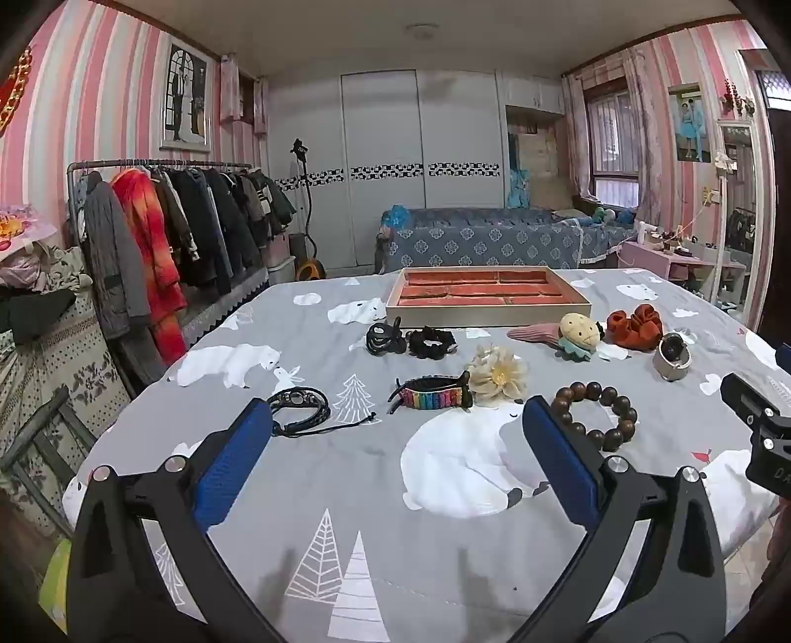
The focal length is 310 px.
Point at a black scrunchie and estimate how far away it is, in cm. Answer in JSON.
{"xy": [431, 343], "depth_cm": 42.7}
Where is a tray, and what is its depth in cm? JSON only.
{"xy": [487, 312], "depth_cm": 44.6}
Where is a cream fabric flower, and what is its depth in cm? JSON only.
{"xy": [497, 374], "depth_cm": 30.1}
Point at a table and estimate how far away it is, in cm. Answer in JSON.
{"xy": [445, 569], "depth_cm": 14.0}
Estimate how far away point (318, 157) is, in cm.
335.2
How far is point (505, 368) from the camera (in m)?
0.304
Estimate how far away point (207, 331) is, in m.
1.680
